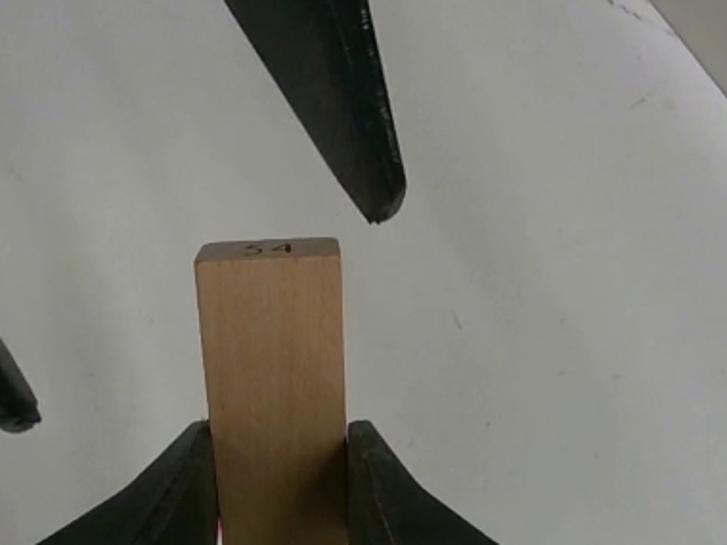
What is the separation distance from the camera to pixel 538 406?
43.3 cm

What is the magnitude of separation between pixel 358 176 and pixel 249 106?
388 mm

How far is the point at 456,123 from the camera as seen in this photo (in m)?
0.53

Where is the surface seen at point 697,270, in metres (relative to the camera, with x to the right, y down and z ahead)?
(0.211, 0.000, 0.494)

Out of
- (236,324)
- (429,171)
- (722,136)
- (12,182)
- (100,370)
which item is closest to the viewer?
(236,324)

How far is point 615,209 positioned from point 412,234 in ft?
0.45

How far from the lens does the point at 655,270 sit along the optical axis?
490mm

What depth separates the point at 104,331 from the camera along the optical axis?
16.38 inches

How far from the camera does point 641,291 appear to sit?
18.91 inches

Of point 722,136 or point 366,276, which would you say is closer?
point 366,276

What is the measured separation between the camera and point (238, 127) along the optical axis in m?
0.50

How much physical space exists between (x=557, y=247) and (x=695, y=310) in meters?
0.09

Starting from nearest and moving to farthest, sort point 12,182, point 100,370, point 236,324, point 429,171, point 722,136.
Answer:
point 236,324, point 100,370, point 12,182, point 429,171, point 722,136

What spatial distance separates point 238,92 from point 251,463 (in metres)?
0.41

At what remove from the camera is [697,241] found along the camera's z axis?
50.5cm

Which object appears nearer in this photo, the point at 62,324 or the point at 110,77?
the point at 62,324

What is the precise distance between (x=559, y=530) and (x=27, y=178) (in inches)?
14.63

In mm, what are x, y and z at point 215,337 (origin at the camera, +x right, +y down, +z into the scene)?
(-26, 11, 129)

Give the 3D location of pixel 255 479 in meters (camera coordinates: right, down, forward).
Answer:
(-0.020, 0.038, 0.136)

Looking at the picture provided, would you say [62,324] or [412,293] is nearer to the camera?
[62,324]

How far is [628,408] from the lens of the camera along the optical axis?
0.44 m

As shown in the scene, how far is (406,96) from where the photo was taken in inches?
20.88

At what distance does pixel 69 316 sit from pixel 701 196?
0.41 meters
